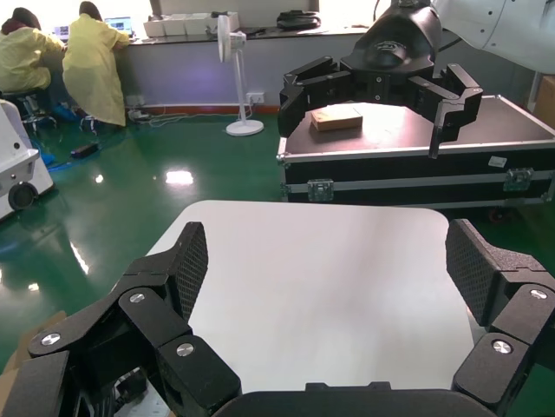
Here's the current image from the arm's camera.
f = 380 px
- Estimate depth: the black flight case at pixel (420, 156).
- 5.3 feet
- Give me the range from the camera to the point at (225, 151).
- 10.0 feet
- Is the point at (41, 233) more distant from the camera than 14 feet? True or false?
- false
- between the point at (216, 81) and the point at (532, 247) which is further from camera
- the point at (216, 81)
